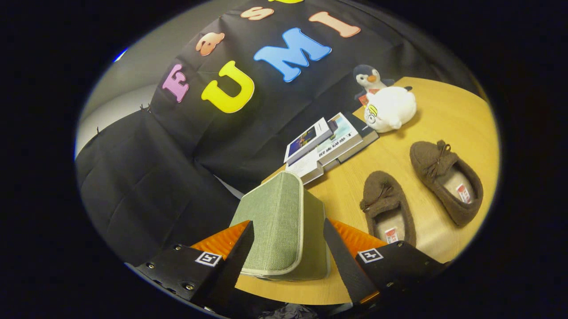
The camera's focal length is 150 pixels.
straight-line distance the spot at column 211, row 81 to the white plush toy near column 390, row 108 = 94 centimetres
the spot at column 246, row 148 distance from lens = 94 centimetres
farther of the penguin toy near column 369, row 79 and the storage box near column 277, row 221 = the penguin toy
